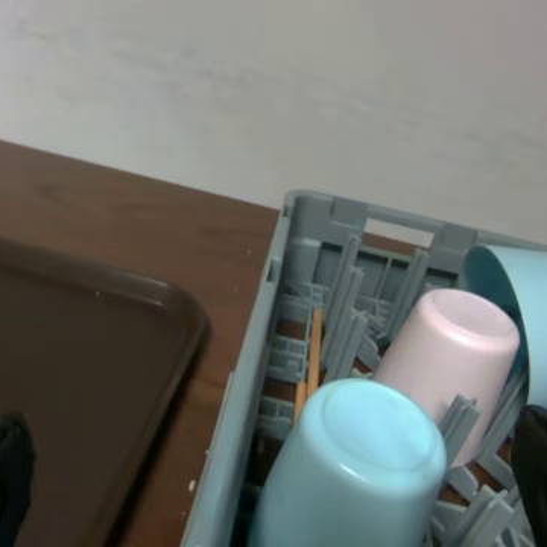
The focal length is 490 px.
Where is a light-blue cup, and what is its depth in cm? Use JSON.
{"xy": [353, 483], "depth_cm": 16.9}
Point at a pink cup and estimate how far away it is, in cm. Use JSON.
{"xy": [448, 357], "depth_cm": 25.7}
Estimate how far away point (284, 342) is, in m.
0.372
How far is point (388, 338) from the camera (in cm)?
40.8
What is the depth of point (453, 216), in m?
0.581
